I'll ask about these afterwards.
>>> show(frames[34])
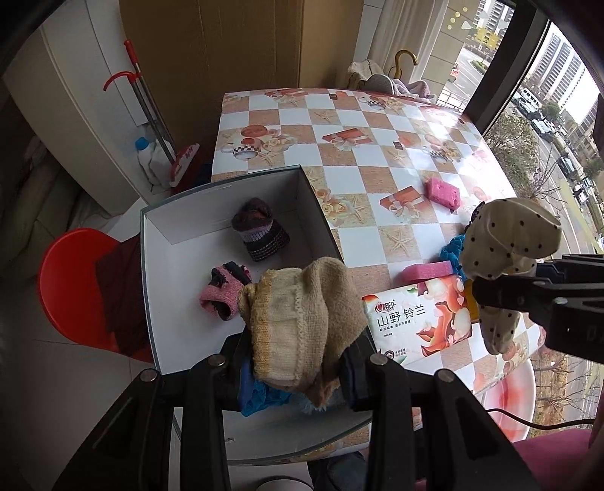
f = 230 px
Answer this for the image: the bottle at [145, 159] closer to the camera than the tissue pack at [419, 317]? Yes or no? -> No
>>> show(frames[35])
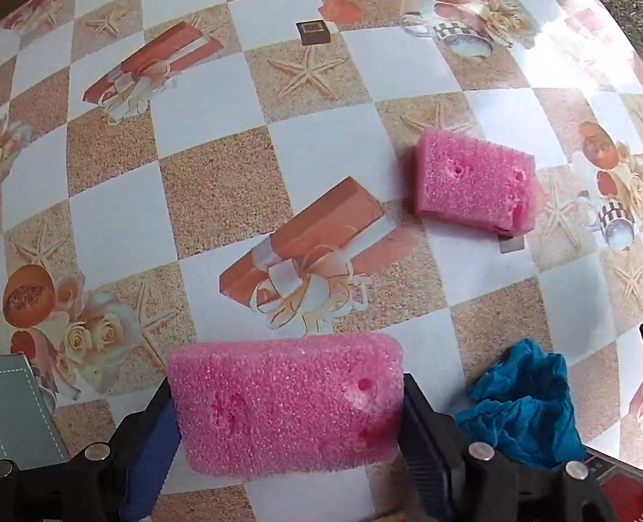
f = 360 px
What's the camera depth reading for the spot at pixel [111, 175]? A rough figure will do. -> Approx. 7 inches
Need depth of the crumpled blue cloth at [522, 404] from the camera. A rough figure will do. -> Approx. 5 inches
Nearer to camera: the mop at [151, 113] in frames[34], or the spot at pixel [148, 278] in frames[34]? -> The spot at pixel [148, 278] in frames[34]
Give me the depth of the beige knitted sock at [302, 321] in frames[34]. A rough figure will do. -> Approx. 3 inches
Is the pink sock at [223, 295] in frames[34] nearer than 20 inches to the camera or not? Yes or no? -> Yes
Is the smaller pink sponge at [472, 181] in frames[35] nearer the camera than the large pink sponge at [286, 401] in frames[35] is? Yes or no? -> No
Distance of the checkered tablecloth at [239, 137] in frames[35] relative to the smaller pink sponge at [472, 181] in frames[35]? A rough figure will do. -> Approx. 5 inches
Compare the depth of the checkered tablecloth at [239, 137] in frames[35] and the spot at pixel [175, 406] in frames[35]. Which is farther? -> The checkered tablecloth at [239, 137] in frames[35]
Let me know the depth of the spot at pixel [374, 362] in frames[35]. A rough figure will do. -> Approx. 4 inches
